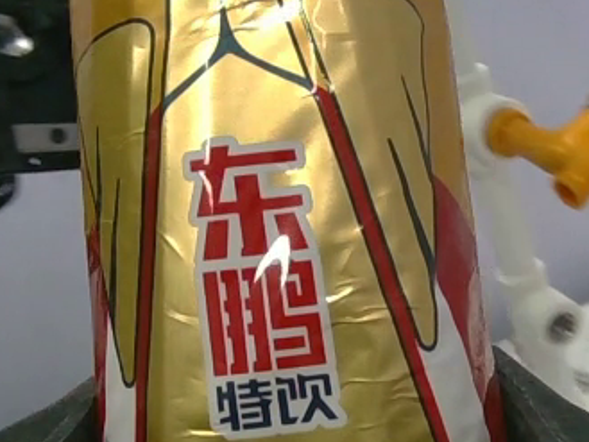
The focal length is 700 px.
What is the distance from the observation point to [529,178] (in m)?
0.692

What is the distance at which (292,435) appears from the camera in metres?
0.089

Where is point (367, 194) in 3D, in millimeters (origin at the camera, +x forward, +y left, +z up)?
(99, -11, 4)

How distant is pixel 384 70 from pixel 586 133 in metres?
0.274

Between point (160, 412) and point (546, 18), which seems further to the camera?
point (546, 18)

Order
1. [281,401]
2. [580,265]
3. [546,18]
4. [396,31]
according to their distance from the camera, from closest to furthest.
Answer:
[281,401], [396,31], [546,18], [580,265]

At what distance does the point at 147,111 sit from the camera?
107mm

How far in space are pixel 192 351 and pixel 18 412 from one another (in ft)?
2.229

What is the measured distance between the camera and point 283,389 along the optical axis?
0.299ft

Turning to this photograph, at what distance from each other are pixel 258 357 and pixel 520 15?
619 millimetres

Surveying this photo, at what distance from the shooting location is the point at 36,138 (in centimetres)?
24.6

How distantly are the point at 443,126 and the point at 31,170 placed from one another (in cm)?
17.4

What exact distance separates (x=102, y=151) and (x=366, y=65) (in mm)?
42

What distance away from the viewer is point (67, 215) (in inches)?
25.28

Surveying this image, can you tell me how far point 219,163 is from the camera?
10.1 cm

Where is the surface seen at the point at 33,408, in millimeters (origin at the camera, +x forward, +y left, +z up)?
(702, 257, -186)

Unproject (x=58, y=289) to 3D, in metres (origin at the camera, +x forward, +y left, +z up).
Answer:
(0.663, 0.216, -0.064)

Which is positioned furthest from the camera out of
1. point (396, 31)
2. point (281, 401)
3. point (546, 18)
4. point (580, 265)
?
point (580, 265)

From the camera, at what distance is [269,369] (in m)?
0.092

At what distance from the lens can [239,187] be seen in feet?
0.326

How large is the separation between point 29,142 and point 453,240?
181 mm

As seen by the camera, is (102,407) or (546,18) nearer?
(102,407)
